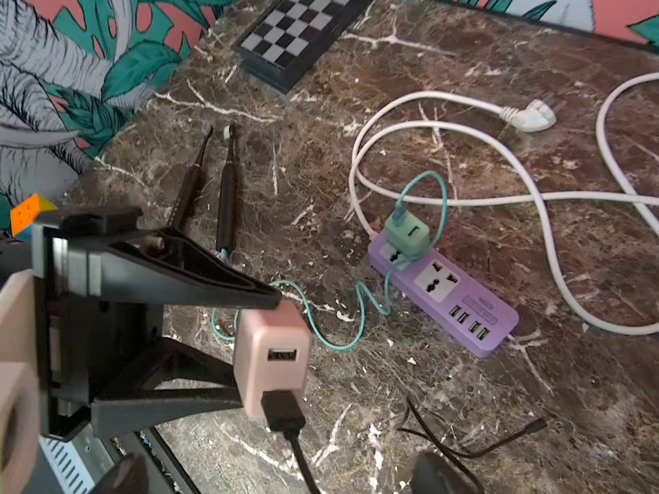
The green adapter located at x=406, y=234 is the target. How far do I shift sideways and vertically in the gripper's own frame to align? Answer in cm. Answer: 12.7 cm right, 4.8 cm down
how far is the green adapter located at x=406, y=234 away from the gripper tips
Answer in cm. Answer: 30.5 cm
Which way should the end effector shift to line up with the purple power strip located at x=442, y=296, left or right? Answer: Right
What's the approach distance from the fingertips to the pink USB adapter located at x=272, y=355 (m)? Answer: 0.054 m
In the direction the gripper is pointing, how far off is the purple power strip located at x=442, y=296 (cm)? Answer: 25.9 cm
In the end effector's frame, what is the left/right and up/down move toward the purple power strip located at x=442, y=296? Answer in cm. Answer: 17.0 cm right, 10.7 cm down
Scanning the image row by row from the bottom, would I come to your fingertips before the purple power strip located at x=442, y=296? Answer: Yes
